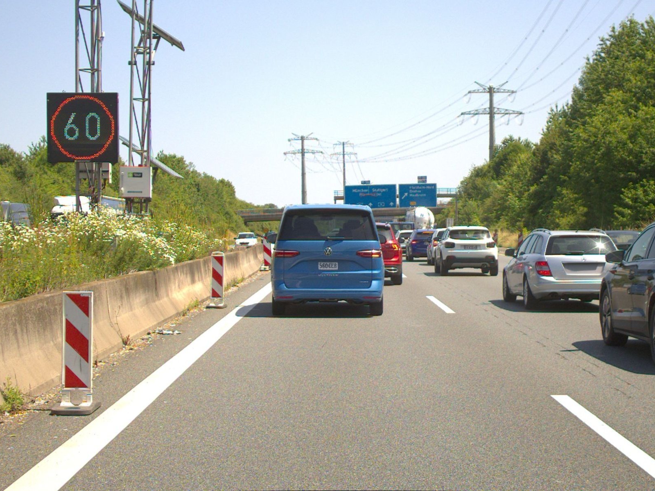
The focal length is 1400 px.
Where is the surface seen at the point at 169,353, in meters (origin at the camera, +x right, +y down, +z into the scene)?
(-1.83, 1.25, 16.33)

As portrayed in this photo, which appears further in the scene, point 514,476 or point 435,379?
point 435,379

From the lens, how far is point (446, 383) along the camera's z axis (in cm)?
1346

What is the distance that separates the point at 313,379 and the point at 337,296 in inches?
358

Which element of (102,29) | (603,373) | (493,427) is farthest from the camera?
(102,29)

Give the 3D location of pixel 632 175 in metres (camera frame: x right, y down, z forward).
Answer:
(16.95, -3.87, 77.86)

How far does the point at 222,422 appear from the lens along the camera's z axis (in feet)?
34.7

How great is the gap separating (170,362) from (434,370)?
2.88 metres

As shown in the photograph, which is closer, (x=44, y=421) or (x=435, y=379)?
(x=44, y=421)

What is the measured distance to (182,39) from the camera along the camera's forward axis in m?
28.5

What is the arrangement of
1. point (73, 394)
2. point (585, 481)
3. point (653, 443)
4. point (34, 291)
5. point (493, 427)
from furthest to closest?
point (34, 291) → point (73, 394) → point (493, 427) → point (653, 443) → point (585, 481)

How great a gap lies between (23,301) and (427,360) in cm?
496

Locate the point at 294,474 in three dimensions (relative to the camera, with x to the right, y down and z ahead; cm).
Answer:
(-20, 138, 853)

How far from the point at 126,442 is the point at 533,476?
2.87 meters

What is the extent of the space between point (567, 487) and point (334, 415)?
3.46 meters

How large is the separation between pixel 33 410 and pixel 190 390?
6.12 feet

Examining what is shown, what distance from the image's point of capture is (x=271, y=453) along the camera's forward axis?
9.28 metres

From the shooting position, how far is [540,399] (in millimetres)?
12050

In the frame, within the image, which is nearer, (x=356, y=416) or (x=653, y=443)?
(x=653, y=443)

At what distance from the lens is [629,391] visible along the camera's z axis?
12.9 metres

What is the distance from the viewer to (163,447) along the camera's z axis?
372 inches

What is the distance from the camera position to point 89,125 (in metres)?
22.3

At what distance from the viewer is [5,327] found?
38.0ft
